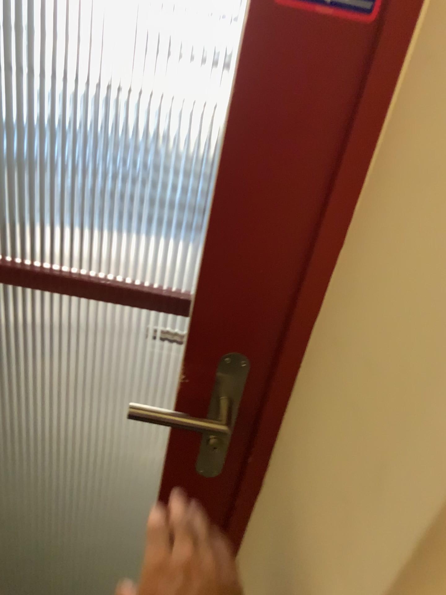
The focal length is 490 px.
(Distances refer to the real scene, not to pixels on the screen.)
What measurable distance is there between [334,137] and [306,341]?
0.23 m

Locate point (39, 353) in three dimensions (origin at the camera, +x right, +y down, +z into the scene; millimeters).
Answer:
(-805, 251, 2152)

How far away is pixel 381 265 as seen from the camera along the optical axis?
39 centimetres

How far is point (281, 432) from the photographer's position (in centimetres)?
63

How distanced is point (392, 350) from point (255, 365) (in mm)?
300

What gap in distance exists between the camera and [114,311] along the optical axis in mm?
2551

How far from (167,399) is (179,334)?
11.2 inches

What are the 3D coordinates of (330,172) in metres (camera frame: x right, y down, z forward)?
(0.11, -0.12, 0.49)

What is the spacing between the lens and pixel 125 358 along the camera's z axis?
2.23 meters

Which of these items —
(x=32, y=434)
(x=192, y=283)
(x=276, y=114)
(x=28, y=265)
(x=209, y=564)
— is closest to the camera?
(x=276, y=114)

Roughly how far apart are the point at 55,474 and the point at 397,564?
5.29ft

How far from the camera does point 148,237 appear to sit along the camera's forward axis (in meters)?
1.48

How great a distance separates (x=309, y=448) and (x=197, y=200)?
869 mm

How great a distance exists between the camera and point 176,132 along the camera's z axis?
1261mm

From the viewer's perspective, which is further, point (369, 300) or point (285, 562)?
point (285, 562)

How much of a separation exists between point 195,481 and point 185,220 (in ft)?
2.43

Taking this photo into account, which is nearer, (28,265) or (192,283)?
(28,265)

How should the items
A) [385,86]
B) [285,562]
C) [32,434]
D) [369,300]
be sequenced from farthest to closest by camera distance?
[32,434], [285,562], [385,86], [369,300]

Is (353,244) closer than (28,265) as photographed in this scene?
Yes

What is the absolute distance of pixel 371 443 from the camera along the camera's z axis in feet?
1.12

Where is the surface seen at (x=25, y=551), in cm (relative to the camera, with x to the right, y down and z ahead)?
(-58, 74, 143)

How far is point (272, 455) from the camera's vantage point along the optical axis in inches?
26.1

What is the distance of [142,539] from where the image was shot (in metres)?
1.53
